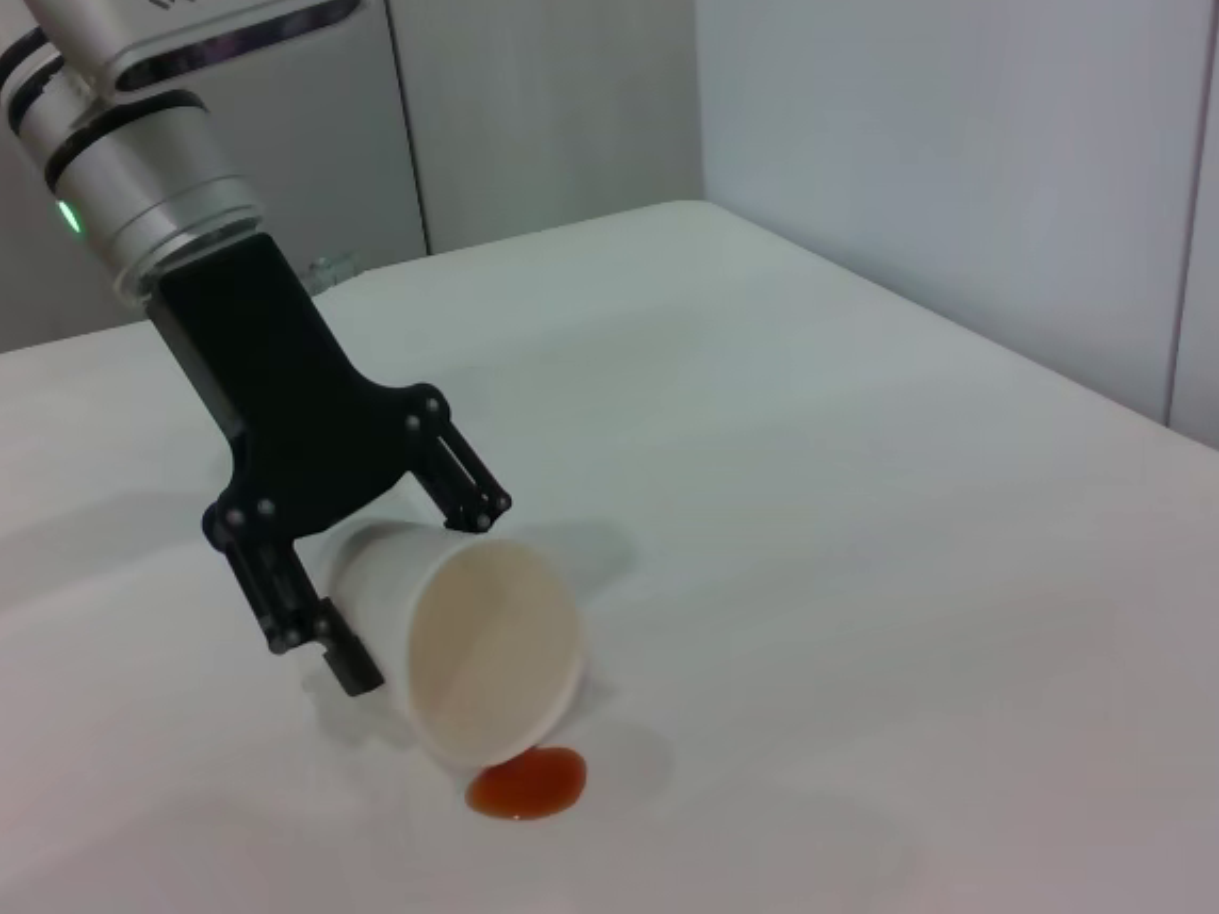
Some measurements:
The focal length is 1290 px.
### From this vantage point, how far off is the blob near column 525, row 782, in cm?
41.8

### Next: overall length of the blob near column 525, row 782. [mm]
37

